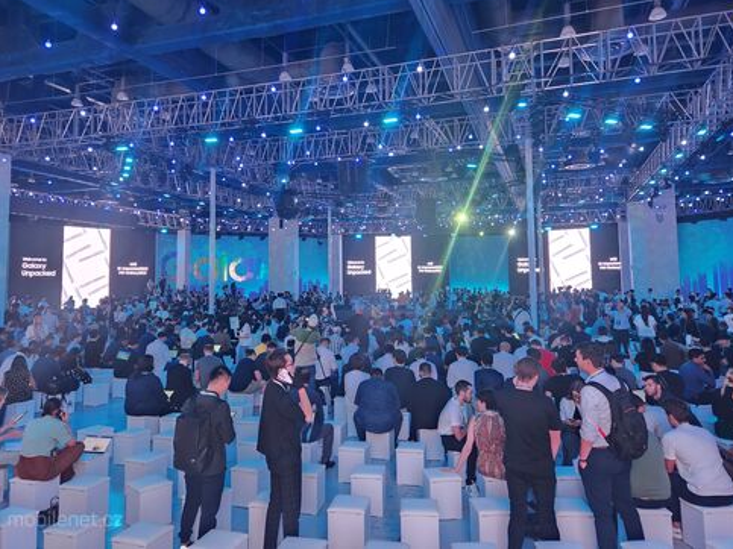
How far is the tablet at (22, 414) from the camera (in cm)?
650.0
